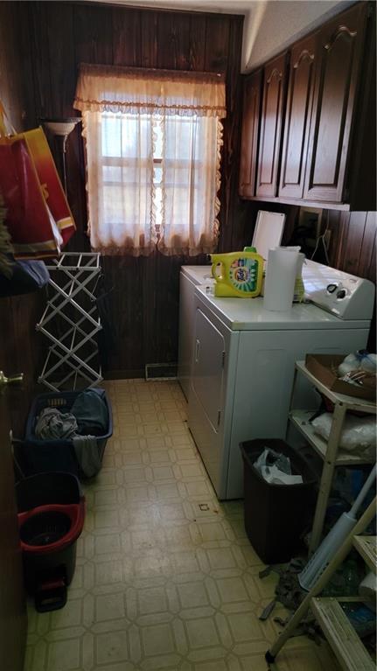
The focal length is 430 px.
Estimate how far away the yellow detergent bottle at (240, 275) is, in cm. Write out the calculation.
Endpoints: (211, 272), (264, 272)
Actual size ≈ 27.1 cm
Size in pixels = 264 − 211 = 53 px
Depth = focal length × actual size ÷ size in pixels = 430 × 27.1 ÷ 53 = 219.9 cm
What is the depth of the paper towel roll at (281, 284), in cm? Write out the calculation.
Endpoints: (284, 247), (275, 312)
Actual size ≈ 30.1 cm
Size in pixels = √((284 − 275)² + (312 − 247)²) = 66 px
Depth = focal length × actual size ÷ size in pixels = 430 × 30.1 ÷ 66 = 196.1 cm
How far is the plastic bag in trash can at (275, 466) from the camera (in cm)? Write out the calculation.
Endpoints: (261, 453), (300, 483)
Actual size ≈ 21.0 cm
Size in pixels = √((300 − 261)² + (483 − 453)²) = 49 px
Depth = focal length × actual size ÷ size in pixels = 430 × 21.0 ÷ 49 = 184.3 cm
